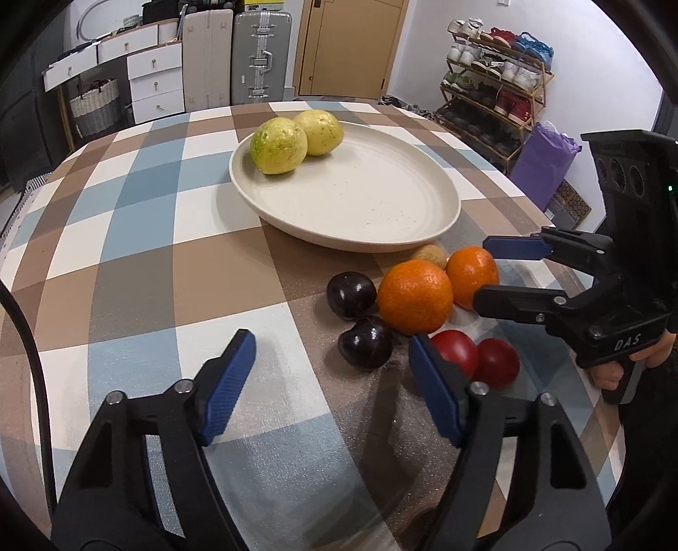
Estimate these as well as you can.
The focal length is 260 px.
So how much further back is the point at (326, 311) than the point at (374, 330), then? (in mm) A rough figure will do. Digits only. 29
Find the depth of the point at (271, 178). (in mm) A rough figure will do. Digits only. 211
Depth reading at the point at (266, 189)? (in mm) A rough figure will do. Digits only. 202
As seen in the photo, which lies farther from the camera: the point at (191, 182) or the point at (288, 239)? point at (191, 182)
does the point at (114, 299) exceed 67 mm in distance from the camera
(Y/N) Y.
